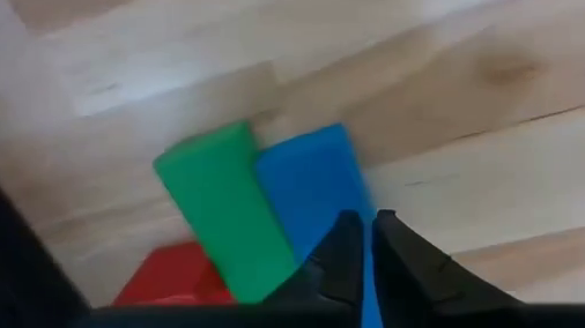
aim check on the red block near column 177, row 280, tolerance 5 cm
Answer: Nope.
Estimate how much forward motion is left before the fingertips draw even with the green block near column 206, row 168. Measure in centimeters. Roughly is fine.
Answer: 1 cm.
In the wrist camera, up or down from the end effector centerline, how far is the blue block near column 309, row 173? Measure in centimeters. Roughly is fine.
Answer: Up by 1 cm.
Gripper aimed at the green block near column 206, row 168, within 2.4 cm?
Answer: Nope.
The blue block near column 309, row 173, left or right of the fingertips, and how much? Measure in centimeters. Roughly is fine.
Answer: Left by 2 cm.
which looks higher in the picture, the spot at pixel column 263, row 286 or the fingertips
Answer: The fingertips.
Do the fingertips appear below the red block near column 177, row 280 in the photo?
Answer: Nope.
